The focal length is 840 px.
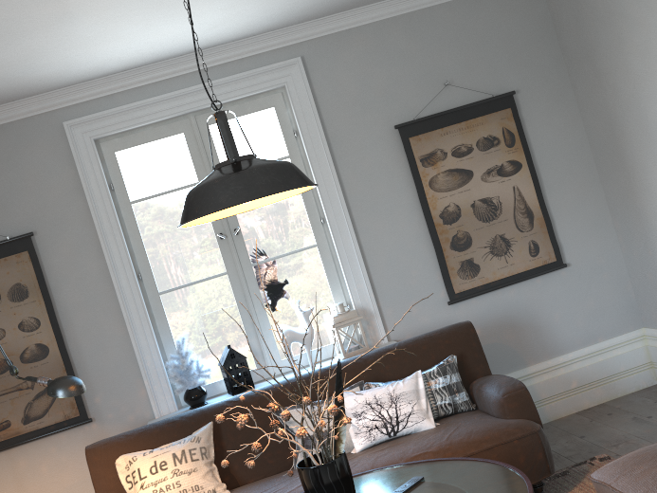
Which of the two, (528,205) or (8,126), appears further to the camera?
(528,205)

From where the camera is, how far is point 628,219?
16.7 feet

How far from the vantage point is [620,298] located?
5.29 meters

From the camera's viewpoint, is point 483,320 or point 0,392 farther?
point 483,320

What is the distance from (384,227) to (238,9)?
156 cm

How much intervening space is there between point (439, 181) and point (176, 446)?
2.20 metres

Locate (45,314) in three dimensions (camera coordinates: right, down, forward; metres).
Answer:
(-1.61, 0.39, 4.76)

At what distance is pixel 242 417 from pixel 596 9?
3249 millimetres

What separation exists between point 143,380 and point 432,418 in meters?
1.75

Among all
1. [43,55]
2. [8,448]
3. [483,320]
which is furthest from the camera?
[483,320]

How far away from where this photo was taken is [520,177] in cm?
518

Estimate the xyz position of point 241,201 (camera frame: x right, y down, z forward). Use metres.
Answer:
(-0.28, -0.14, 2.65)

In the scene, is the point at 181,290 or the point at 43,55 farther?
the point at 181,290

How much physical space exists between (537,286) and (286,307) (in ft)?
5.11

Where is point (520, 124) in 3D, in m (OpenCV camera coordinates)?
(1.18, -0.75, 5.19)

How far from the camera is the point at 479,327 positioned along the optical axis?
5156mm

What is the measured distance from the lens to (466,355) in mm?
4489

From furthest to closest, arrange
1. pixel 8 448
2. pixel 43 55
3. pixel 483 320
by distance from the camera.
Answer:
1. pixel 483 320
2. pixel 8 448
3. pixel 43 55

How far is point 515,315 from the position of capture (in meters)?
5.19

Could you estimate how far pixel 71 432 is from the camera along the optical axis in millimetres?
4803

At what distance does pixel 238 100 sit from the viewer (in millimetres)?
5057

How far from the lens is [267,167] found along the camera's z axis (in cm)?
273

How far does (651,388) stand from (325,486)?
3.12 meters
